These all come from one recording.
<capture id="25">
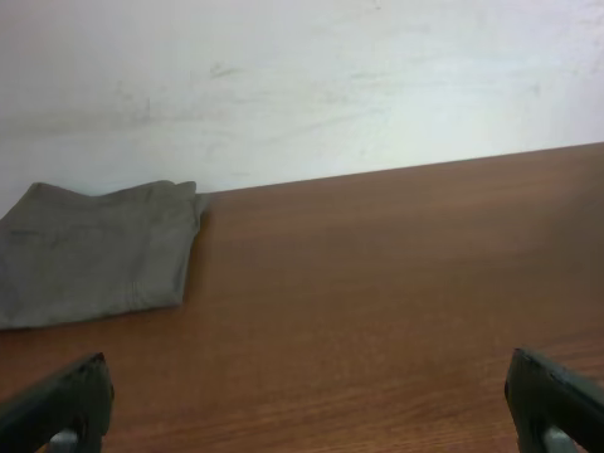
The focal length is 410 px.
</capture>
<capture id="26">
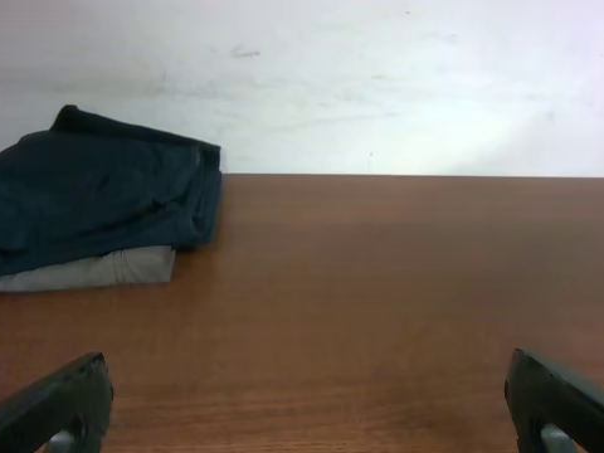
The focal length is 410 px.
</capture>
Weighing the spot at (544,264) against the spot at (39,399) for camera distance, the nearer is the spot at (39,399).
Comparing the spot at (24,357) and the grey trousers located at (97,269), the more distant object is the grey trousers located at (97,269).
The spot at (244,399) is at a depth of 0.29 m.
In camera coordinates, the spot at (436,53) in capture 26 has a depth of 0.56 m.
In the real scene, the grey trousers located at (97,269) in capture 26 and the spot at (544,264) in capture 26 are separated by 0.47 m, point to point.
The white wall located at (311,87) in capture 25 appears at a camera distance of 0.58 m.
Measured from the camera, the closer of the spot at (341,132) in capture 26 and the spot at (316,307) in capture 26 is the spot at (316,307) in capture 26.
